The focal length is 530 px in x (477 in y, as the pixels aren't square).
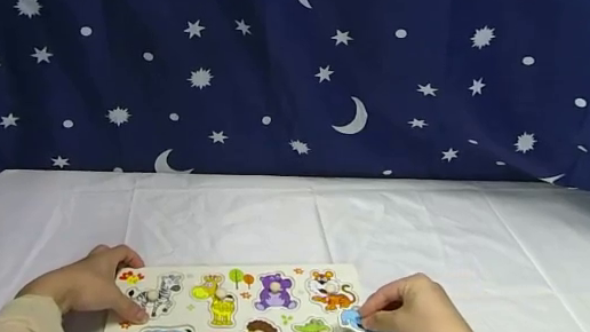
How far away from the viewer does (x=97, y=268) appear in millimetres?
586

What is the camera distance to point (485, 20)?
2.175ft

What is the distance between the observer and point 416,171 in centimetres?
88.0

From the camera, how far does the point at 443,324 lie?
516 millimetres

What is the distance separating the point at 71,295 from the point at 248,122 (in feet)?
1.184

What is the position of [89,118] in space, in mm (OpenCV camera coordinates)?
(-300, -77, 751)

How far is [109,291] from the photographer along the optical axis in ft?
1.876

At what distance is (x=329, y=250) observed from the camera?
0.740m

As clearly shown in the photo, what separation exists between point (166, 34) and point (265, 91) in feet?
0.548

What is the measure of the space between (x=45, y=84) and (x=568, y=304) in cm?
75.0

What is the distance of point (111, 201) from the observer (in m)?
0.770

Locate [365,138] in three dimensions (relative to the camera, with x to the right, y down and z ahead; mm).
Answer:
(109, -48, 821)

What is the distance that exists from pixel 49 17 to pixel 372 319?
554mm

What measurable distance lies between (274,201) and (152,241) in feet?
0.647

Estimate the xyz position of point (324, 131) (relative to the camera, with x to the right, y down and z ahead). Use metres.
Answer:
(0.046, -0.059, 0.809)

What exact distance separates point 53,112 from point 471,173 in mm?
665

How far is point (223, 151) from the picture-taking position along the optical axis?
821mm

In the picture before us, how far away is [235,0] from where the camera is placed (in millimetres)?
648
